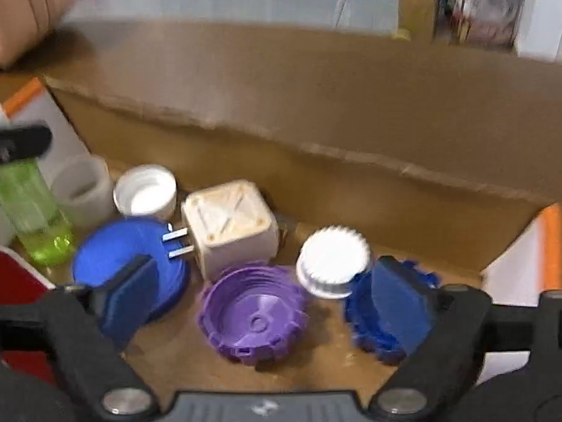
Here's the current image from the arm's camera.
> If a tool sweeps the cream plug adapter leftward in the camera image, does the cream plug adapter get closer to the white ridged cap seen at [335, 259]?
no
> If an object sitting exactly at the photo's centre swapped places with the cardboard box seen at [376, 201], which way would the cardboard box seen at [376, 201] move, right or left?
left
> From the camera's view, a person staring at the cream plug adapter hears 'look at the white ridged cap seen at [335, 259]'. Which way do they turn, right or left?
right
